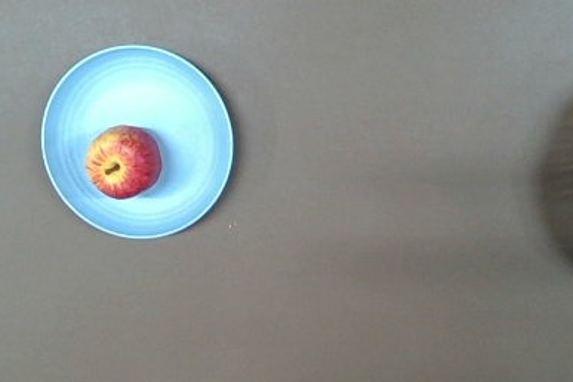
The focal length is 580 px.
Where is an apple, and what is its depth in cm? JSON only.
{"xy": [123, 163], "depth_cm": 55.3}
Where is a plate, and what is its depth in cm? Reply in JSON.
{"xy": [184, 96], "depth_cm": 60.0}
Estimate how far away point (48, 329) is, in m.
0.661
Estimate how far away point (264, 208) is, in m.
0.627
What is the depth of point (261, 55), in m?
0.596
